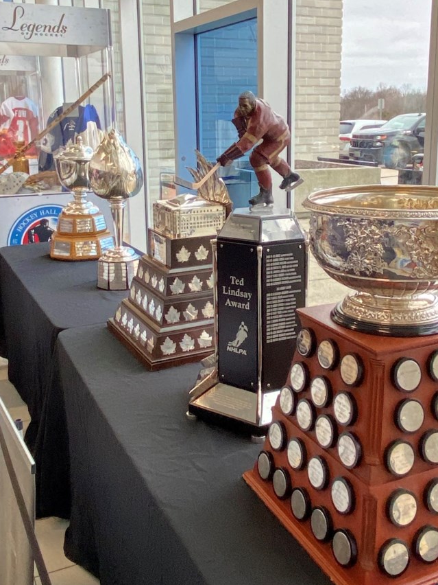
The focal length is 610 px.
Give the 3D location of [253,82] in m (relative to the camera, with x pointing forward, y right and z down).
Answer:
(3.11, 0.18, -1.10)

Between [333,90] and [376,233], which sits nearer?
[376,233]

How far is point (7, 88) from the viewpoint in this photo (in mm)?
4847

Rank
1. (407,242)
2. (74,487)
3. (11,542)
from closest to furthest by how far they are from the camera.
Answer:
1. (407,242)
2. (11,542)
3. (74,487)

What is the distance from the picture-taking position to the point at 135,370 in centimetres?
152

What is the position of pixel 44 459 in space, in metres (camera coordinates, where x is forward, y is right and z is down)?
(2.04, -0.56, 0.53)

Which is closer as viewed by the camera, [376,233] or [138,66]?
[376,233]

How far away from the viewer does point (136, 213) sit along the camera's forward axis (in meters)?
5.04

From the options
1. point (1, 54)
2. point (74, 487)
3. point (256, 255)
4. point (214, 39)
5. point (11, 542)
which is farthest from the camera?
point (1, 54)

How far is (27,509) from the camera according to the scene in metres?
0.81

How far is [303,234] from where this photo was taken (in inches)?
45.6

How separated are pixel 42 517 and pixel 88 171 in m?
1.26

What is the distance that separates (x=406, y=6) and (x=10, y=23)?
2.66 metres

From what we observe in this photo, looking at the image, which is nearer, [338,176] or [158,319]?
[158,319]

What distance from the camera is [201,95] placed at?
3798mm

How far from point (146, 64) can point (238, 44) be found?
1660 mm

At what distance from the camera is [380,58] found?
2.01 meters

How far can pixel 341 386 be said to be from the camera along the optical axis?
2.71 feet

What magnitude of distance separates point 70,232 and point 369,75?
1460 millimetres

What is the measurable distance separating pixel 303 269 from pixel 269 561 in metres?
0.51

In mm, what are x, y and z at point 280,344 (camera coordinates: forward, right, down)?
(1167, 119, 98)

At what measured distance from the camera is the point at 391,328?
31.5 inches

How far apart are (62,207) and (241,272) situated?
2932 millimetres
